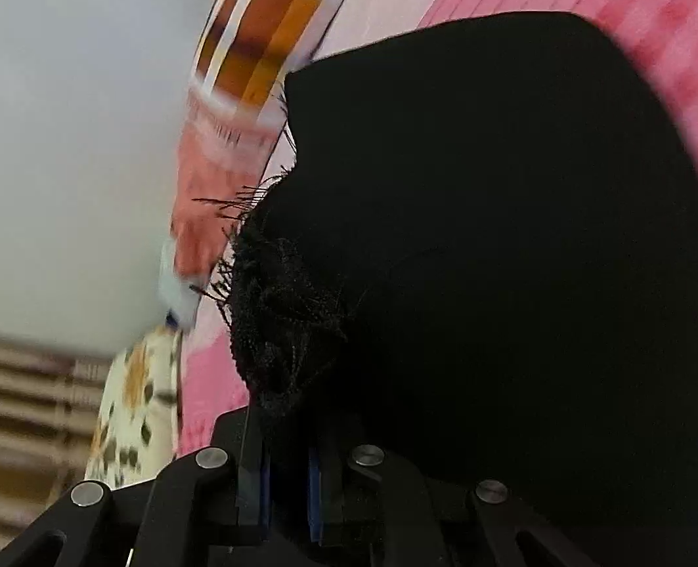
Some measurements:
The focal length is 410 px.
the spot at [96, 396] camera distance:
42.9 in
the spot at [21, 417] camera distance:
35.3 in
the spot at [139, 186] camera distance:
27.8 in
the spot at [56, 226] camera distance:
28.0 in
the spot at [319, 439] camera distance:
3.3 in
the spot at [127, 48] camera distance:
19.1 in
